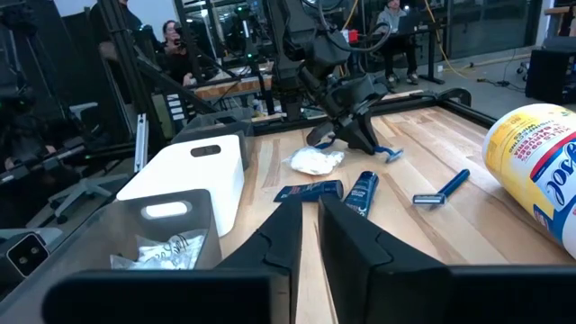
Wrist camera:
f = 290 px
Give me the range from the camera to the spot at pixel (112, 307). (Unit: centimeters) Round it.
3
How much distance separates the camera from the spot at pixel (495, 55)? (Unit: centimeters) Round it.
432
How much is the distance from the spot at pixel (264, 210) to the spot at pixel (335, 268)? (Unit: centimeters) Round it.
35
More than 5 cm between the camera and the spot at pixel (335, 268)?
yes
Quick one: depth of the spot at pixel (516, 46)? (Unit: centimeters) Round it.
433
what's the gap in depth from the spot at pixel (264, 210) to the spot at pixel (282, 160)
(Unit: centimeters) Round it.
16
